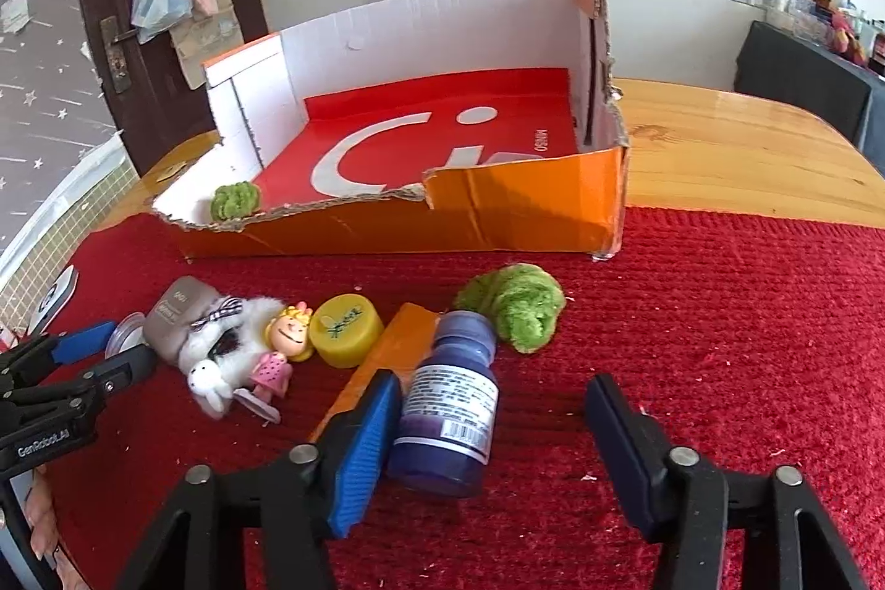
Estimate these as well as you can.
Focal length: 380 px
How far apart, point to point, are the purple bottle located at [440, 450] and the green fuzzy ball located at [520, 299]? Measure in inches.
2.5 in
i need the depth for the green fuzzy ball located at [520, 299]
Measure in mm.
136 mm
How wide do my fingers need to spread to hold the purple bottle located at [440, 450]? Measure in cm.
2.6 cm
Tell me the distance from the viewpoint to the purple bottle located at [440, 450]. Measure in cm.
9.3 cm
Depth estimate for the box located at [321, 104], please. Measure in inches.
12.7 in
